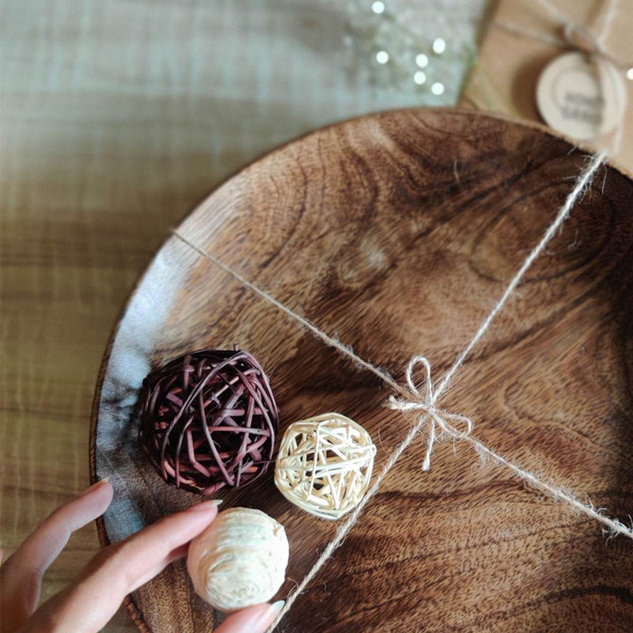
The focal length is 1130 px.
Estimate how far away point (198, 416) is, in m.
0.468
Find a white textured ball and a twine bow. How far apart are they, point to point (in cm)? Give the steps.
White textured ball: pixel (238, 559), depth ≈ 46.8 cm
Twine bow: pixel (428, 407), depth ≈ 52.3 cm
Offset in the image plane ≈ 10.1 cm
Depth offset = 52.3 - 46.8 = 5.5 cm
Straight-line distance = √(offset in the image plane² + depth offset²) = √(10.1² + 5.5²) = 11.5 cm
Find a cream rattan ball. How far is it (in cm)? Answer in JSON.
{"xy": [324, 465], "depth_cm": 48.3}
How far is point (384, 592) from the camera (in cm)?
53.6
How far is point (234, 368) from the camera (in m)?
0.480
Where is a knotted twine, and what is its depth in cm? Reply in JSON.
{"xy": [446, 420], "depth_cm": 54.0}
